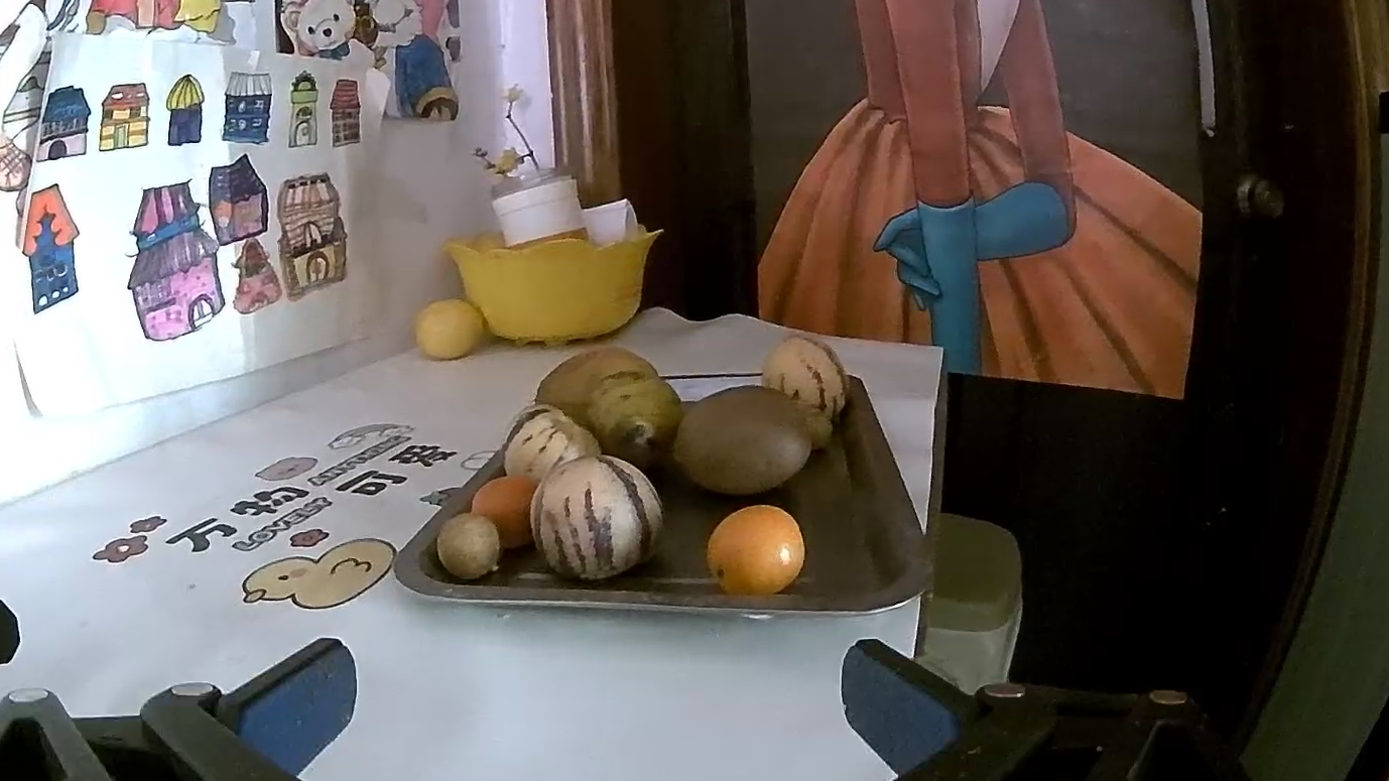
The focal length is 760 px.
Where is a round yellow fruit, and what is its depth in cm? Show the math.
Location: (450, 329)
Endpoints: (414, 338), (483, 320)
Size in pixels = √((483 − 414)² + (338 − 320)²) = 71 px
Actual size ≈ 6.8 cm
Depth = focal length × actual size ÷ size in pixels = 760 × 6.8 ÷ 71 = 72.8 cm
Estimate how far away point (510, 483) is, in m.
0.335
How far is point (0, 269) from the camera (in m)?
0.357
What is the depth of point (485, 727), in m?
0.221
